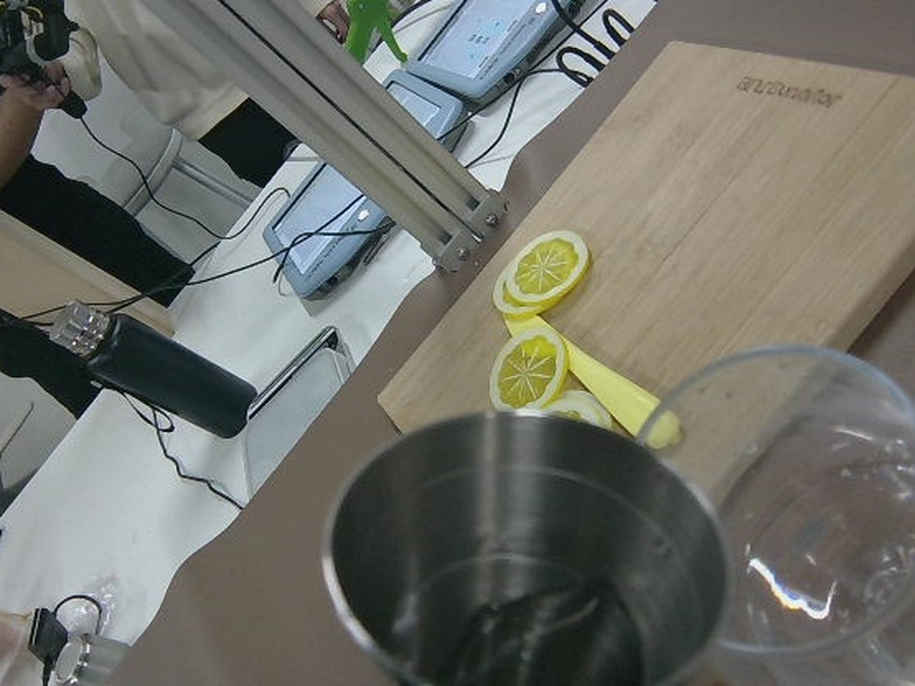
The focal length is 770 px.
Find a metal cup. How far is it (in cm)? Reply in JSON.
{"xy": [487, 577], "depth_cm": 21.5}
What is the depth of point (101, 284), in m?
1.10
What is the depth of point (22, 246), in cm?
103.4
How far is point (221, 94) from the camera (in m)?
1.41
